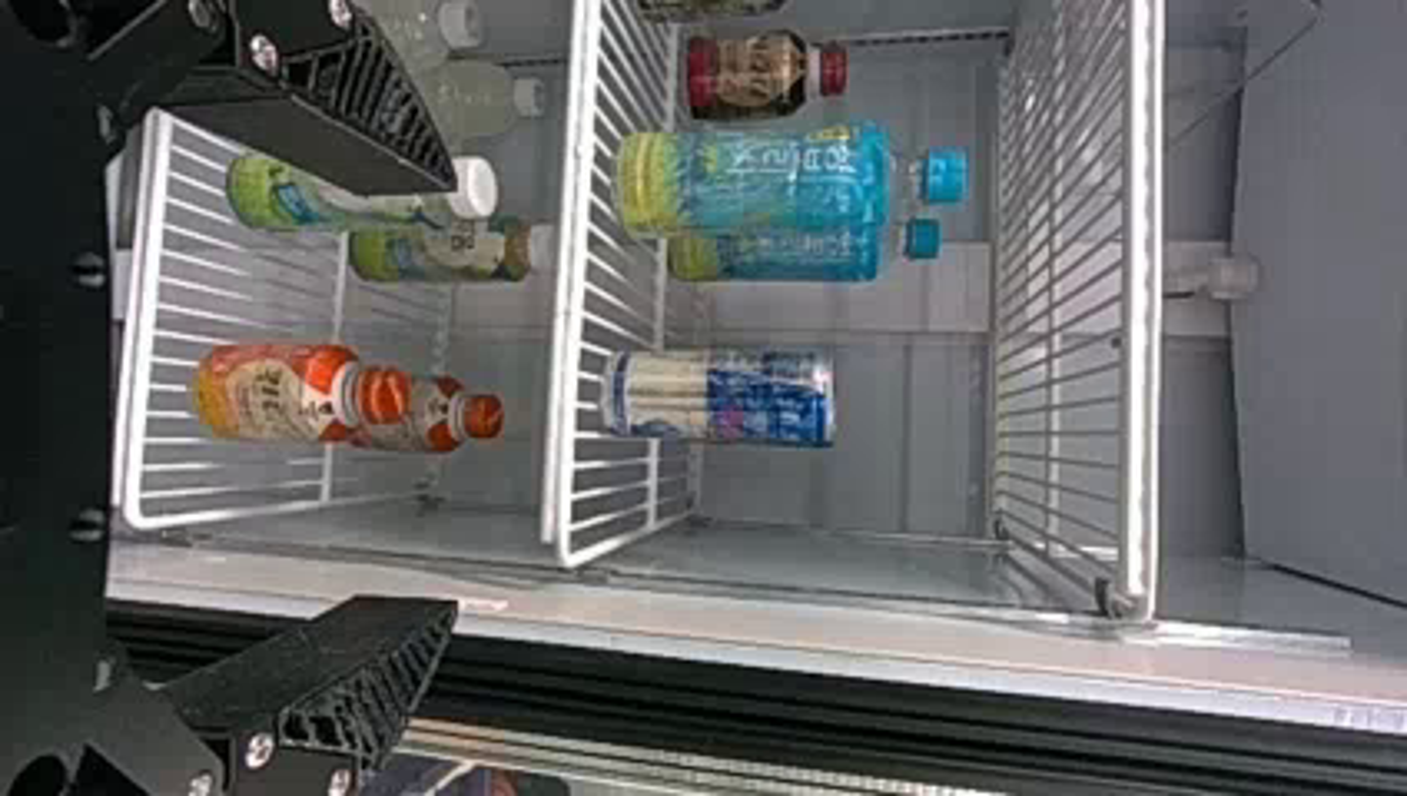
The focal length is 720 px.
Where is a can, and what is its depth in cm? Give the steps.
Location: (711, 396)
Edges: (605, 392), (834, 400)
Size in the image = √((834 - 605)² + (400 - 392)²) = 229 px
Real size ≈ 13.2 cm
Distance from the camera = focal length · real size / size in the image = 720 · 13.2 / 229 = 41.5 cm
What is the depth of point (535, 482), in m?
0.73
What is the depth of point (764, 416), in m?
0.41
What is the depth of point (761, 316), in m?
0.71
